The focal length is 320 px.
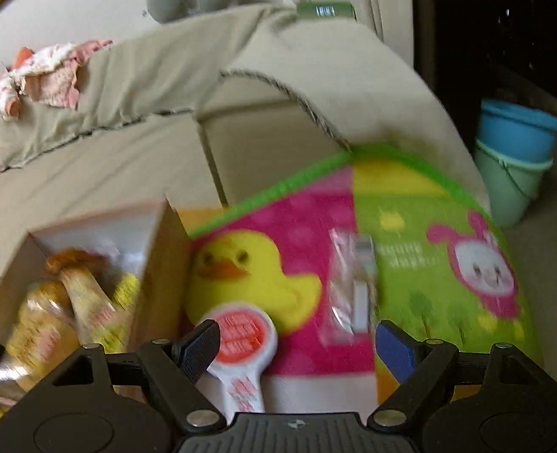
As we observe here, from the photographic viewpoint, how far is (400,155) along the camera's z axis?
30.0 cm

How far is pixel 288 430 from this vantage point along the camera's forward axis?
51 mm

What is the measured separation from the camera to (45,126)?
2.979 ft

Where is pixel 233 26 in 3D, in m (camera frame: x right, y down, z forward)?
(-0.129, -0.547, 0.737)

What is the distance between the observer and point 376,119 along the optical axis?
273 millimetres

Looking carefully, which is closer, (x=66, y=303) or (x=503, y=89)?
(x=66, y=303)

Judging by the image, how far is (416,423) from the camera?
0.05 m

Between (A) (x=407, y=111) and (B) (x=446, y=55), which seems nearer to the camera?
(A) (x=407, y=111)

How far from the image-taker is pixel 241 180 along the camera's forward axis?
344 mm

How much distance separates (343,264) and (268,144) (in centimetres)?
14.1

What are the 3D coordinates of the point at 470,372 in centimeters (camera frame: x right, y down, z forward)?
(5.7, 4.3, 7.5)

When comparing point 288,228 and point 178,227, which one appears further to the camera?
point 288,228

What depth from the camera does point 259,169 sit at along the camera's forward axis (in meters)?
0.33

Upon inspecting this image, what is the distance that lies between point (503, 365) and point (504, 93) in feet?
9.26

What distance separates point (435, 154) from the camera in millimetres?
288

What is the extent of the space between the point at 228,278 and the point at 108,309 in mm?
111

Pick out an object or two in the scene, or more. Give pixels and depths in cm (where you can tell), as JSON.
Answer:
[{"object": "red round label", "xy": [241, 337], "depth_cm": 21.1}, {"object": "clear wrapped packet", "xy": [352, 278]}, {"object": "mat", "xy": [420, 235], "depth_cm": 28.0}, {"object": "box", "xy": [160, 278], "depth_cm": 22.8}]

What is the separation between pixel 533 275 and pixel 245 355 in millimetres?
1055
